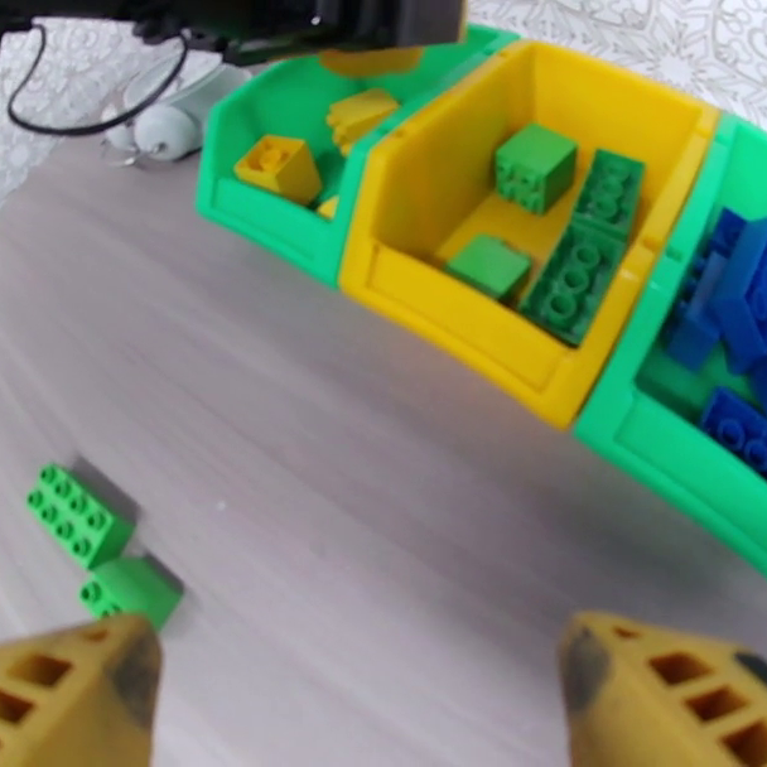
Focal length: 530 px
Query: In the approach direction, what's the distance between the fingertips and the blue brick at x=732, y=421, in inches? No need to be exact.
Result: About 4 inches.
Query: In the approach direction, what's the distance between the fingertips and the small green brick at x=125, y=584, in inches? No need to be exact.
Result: About 3 inches.
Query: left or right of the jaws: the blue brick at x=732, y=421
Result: Looks like right.
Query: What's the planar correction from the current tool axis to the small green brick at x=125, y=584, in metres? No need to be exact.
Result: It's 0.11 metres left and 0.09 metres down.
